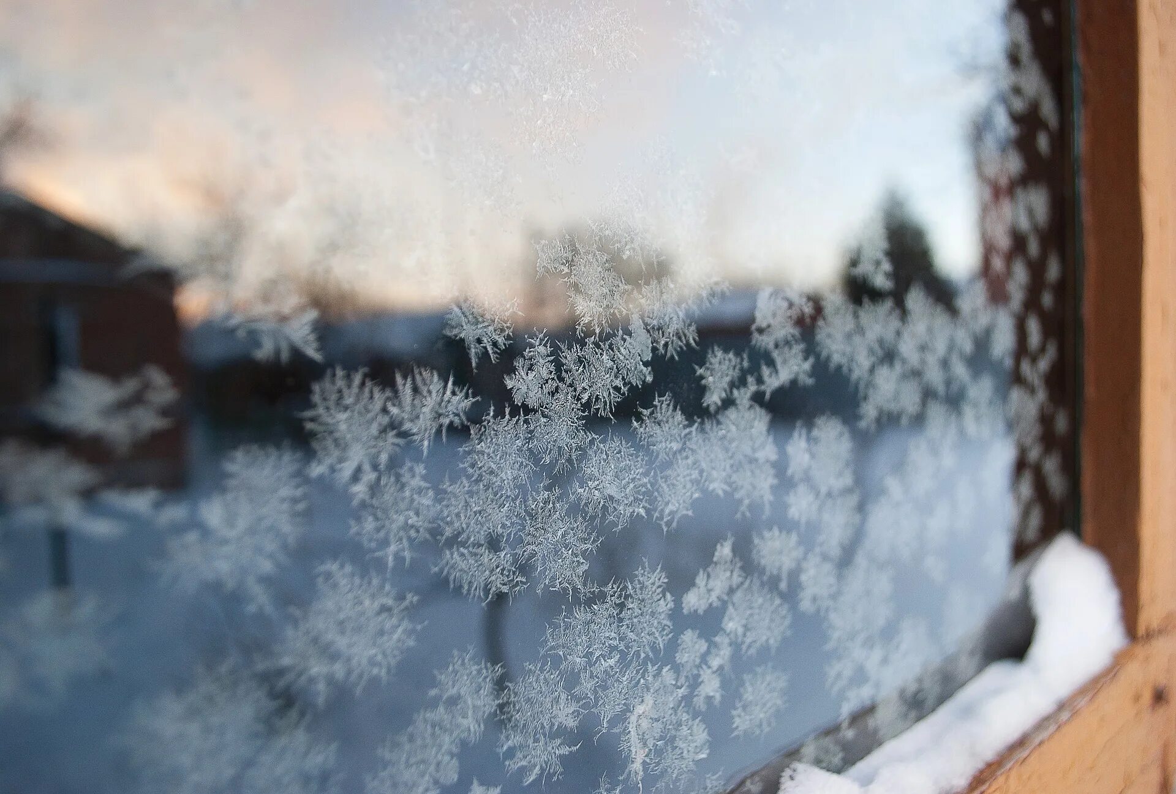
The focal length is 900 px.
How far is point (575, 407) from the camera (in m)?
0.18
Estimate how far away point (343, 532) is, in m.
0.14
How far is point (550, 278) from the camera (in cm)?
17.2
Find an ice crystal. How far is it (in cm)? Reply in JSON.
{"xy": [244, 525], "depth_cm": 12.7}
